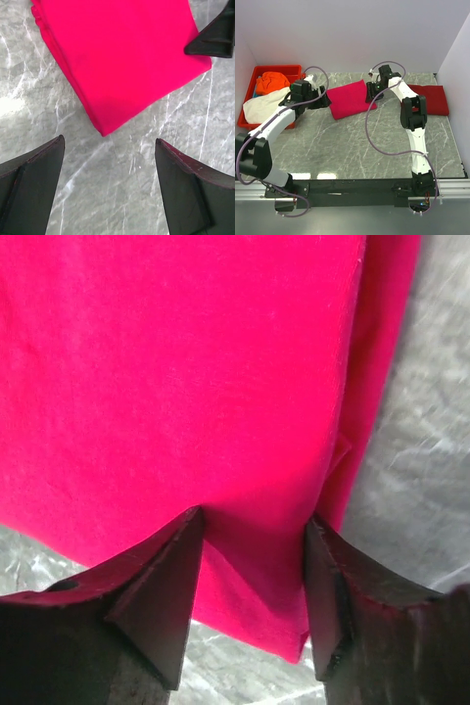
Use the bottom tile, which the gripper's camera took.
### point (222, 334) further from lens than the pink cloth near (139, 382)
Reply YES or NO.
NO

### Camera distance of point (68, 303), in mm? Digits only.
149

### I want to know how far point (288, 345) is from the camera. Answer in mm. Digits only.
112

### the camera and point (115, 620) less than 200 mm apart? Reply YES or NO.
YES

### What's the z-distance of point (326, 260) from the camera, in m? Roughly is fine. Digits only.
0.10

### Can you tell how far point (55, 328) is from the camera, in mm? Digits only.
157

